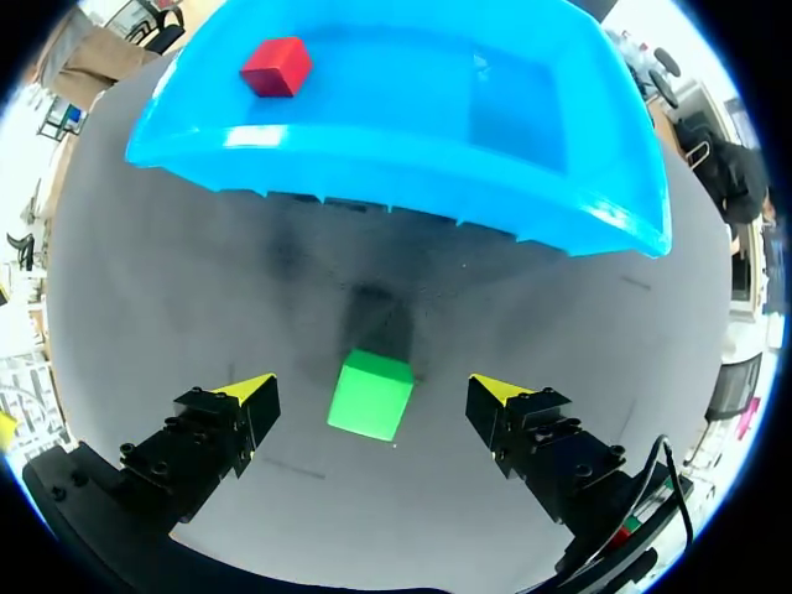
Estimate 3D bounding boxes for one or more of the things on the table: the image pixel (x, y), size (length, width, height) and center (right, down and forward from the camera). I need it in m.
- green cube: [373, 392]; [0.033, 0.029, 0.029]; [-0.010, 0.043, 0.115] m

